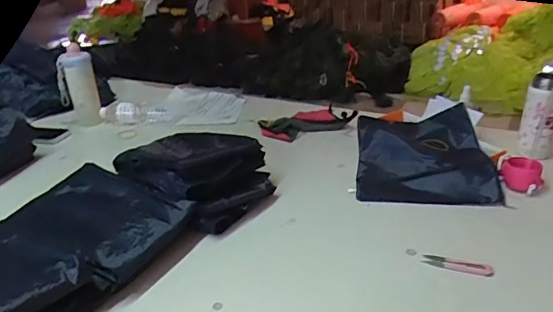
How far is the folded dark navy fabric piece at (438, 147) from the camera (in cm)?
103.0
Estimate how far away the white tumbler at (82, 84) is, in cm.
130.6
